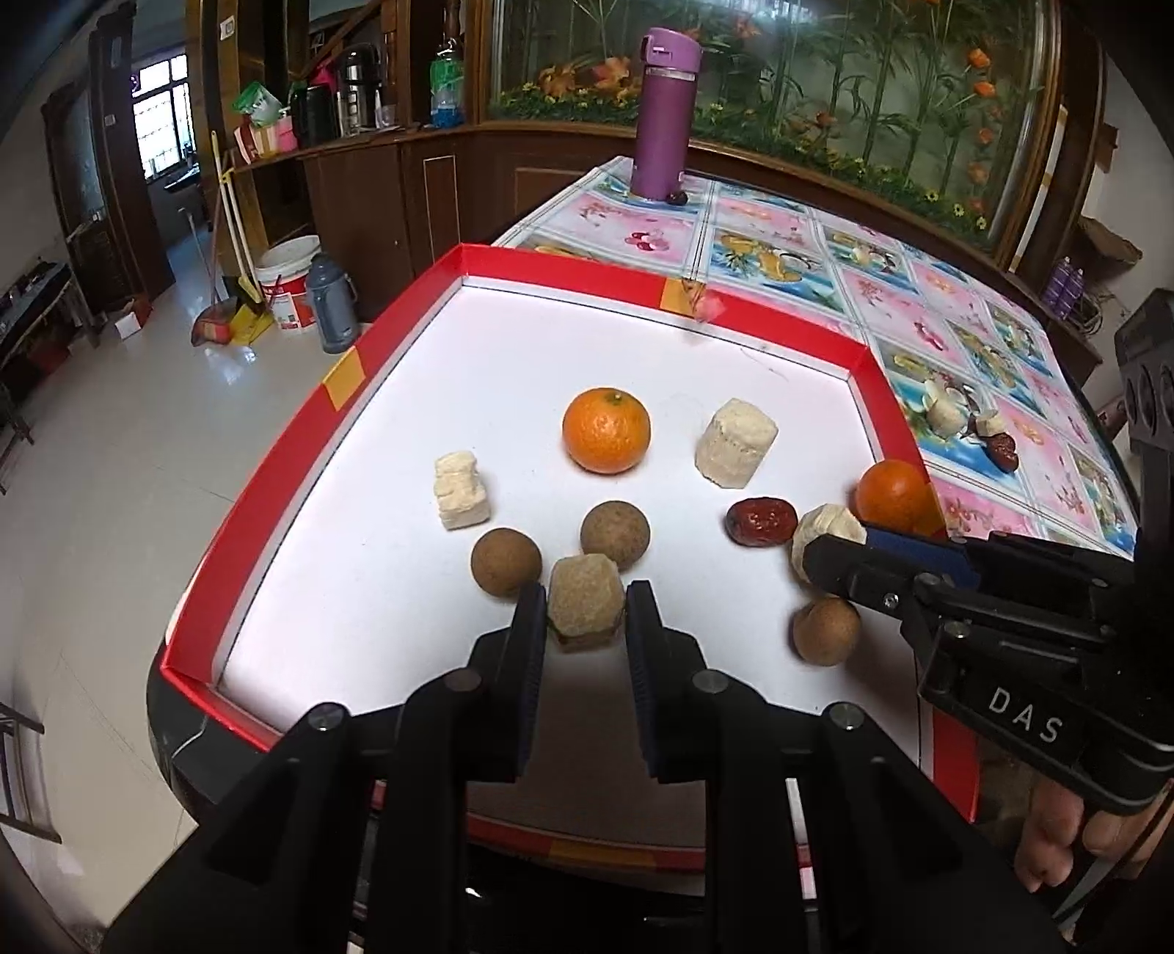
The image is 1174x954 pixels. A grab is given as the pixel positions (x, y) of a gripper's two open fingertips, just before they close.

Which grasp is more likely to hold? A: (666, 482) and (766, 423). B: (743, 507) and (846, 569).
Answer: A

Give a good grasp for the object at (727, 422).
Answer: [[678, 430], [779, 485]]

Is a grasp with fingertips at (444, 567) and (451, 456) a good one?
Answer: Yes

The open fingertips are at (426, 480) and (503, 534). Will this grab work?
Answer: Yes

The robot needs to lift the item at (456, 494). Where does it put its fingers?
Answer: [[408, 517], [517, 495]]

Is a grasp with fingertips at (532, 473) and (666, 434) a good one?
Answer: Yes

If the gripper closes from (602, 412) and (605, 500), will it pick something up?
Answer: Yes

